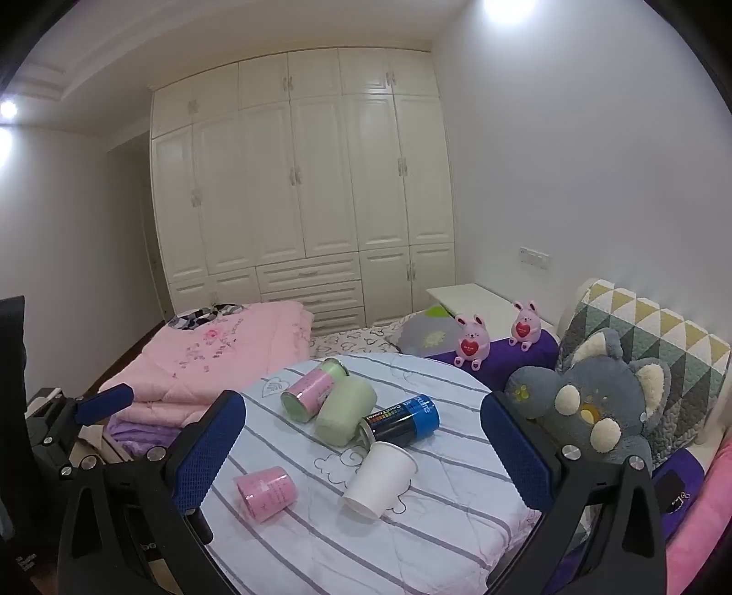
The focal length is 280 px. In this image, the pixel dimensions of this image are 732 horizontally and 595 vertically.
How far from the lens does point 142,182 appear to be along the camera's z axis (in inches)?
101.54

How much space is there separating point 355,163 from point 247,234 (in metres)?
0.960

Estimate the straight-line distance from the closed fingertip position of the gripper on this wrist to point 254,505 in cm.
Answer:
26.3

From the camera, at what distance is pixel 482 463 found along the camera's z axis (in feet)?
1.112

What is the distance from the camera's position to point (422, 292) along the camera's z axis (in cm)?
228.2

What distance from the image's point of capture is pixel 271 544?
0.803 ft

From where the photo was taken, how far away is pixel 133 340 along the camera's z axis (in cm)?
250.1

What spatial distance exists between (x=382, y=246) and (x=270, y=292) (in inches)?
36.49

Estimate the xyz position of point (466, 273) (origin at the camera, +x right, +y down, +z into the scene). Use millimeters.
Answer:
(816, -310, 2075)

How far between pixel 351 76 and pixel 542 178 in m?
1.617

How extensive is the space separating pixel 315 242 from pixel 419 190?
89.4 centimetres

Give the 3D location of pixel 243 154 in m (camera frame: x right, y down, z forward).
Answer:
(-0.870, -1.171, 1.719)

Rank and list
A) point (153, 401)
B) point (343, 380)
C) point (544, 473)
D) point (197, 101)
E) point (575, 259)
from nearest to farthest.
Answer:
point (544, 473), point (343, 380), point (153, 401), point (575, 259), point (197, 101)

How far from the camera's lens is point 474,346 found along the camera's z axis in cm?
80.9

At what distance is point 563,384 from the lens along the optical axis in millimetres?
682

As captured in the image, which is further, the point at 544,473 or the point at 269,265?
the point at 269,265

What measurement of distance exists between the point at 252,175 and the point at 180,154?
673 millimetres

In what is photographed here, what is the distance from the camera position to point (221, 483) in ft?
1.094

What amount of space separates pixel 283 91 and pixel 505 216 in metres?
1.821

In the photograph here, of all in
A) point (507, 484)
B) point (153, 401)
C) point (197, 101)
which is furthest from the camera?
point (197, 101)

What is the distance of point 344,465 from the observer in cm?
37.7

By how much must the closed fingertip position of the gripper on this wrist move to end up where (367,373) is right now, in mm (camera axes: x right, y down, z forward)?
(12, 95, 476)

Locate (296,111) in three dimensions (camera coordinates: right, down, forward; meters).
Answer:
(-0.484, -1.497, 1.668)

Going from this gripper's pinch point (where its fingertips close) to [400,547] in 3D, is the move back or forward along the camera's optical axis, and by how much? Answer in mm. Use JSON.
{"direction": "forward", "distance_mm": 109}

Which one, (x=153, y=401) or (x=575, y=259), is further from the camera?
(x=575, y=259)

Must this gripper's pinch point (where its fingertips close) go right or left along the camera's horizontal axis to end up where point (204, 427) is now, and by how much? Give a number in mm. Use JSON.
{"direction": "left", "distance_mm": 56}

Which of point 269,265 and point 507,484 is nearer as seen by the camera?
point 507,484
